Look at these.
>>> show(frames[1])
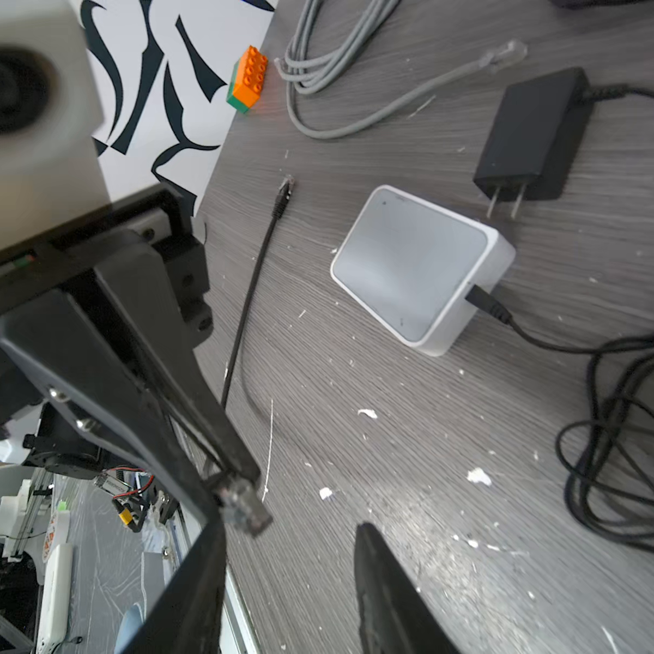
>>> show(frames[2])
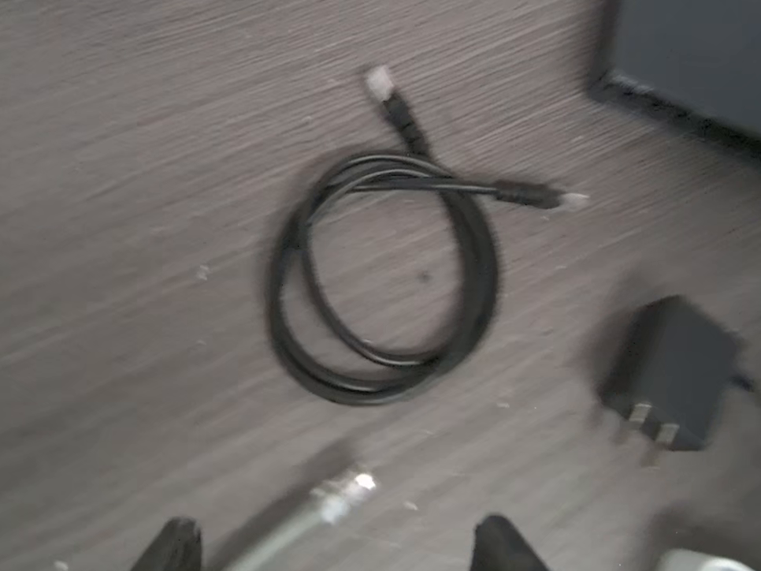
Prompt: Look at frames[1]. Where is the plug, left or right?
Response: right

